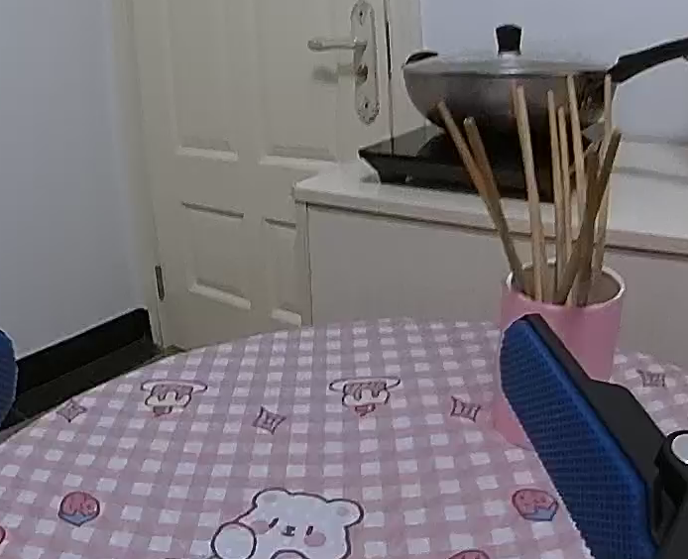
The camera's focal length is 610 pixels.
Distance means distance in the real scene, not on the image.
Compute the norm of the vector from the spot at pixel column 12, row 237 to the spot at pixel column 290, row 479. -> The spot at pixel column 12, row 237 and the spot at pixel column 290, row 479 sit about 1459 mm from each other.
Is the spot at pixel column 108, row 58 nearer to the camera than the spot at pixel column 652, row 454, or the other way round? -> Between the spot at pixel column 652, row 454 and the spot at pixel column 108, row 58, the lens is nearest to the spot at pixel column 652, row 454.
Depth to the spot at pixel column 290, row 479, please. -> From where the picture was taken, the spot at pixel column 290, row 479 is about 383 mm away.
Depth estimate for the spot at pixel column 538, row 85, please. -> The picture puts the spot at pixel column 538, row 85 at a depth of 693 mm.
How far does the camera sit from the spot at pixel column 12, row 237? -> Relative to the camera, the spot at pixel column 12, row 237 sits at a depth of 1525 mm.
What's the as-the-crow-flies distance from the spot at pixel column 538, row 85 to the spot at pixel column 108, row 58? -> Taking depth into account, the spot at pixel column 538, row 85 and the spot at pixel column 108, row 58 are 1397 mm apart.
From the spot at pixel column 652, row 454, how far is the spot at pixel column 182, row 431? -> The segment joining the spot at pixel column 652, row 454 and the spot at pixel column 182, row 431 has a length of 390 mm.
